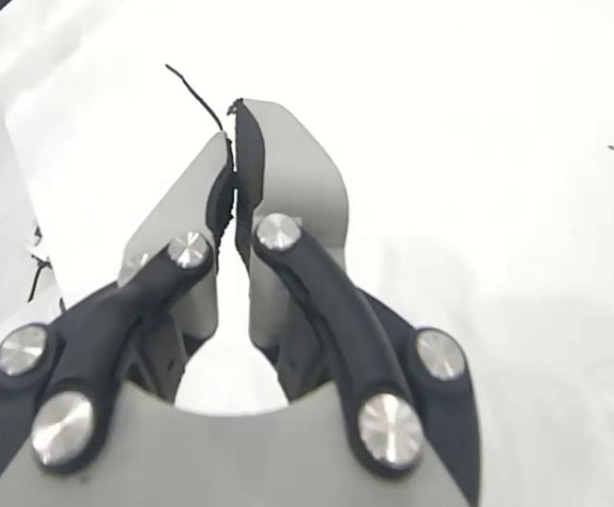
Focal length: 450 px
Q1. Estimate the distance from the camera to the spot at pixel (573, 157). Answer in inches. A rough figure will do. Say it as you would aloud.
A1. ten inches

Q2. quick check: the spot at pixel (299, 44) or the spot at pixel (98, 5) closer to cam?
A2. the spot at pixel (299, 44)

Q3. Depth estimate for the spot at pixel (530, 58), please. Answer in inches. A rough figure will do. Say it as you would aloud.
A3. eleven inches

